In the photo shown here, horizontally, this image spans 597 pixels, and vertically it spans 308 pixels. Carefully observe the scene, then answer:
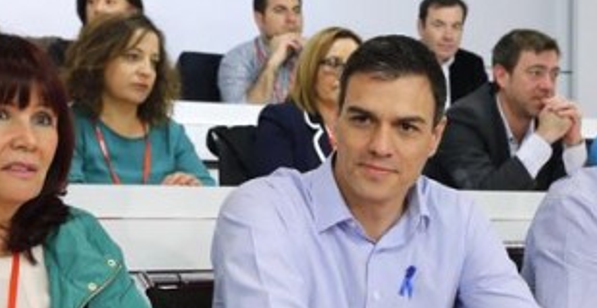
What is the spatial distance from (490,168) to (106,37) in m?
0.95

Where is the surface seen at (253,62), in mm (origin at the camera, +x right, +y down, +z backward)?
(-150, -305, -5529)

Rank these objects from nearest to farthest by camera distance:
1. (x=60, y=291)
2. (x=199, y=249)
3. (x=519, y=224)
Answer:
(x=60, y=291)
(x=199, y=249)
(x=519, y=224)

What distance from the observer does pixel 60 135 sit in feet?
5.76

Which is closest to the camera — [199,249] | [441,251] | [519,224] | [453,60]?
[441,251]

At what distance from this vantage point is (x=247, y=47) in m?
5.57

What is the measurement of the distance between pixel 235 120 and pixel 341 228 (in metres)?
2.80

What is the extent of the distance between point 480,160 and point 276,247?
1.91m

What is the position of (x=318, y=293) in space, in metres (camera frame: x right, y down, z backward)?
(0.02, 0.17, -2.01)

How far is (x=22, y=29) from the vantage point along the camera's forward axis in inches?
244

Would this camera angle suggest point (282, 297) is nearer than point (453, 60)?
Yes

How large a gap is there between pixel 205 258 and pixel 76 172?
2.24 ft

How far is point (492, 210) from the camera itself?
9.67 ft

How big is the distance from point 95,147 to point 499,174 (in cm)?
91

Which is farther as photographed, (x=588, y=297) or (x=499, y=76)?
(x=499, y=76)

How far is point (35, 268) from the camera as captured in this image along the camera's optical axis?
1.70 metres

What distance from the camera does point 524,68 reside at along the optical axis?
4.02 meters

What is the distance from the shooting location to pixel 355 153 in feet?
6.59

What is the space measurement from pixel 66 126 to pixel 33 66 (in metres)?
0.08

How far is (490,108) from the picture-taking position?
3.92 meters

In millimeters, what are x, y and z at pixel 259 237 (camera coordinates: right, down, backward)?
(-46, 97, -1928)

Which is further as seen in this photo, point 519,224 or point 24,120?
point 519,224

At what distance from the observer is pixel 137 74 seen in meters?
3.31
